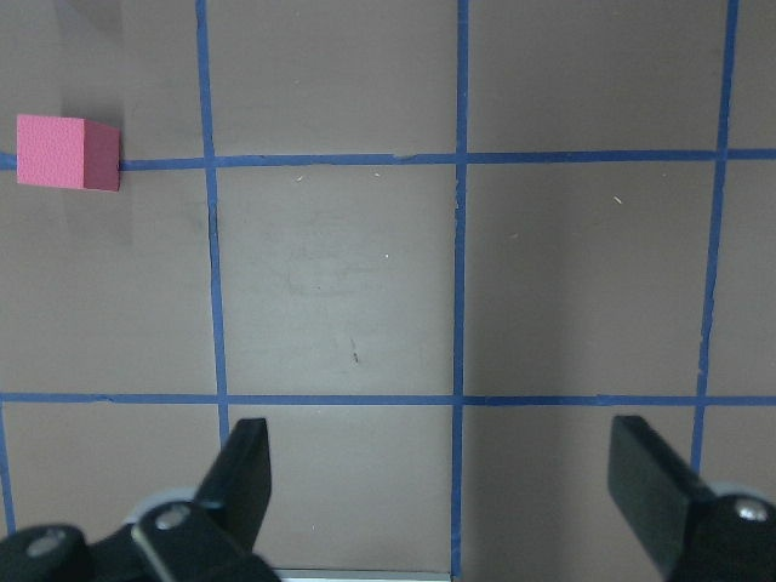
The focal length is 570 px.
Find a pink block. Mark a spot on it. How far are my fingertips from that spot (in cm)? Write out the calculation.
Where the fingertips would meet: at (438, 426), depth ≈ 15.9 cm
Pink block: at (63, 152), depth ≈ 48.9 cm
Ahead = object depth − fingertip depth = 48.9 − 15.9 = 33.0 cm
Right of the fingertips ≈ -30.0 cm
Down from the fingertips ≈ -15.7 cm
Total distance = √(ahead² + right² + down²) = √(33.0² + (-30.0)² + (-15.7)²) = 47.3 cm
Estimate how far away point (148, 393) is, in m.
0.582
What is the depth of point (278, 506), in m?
0.596
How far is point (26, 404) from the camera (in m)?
0.589
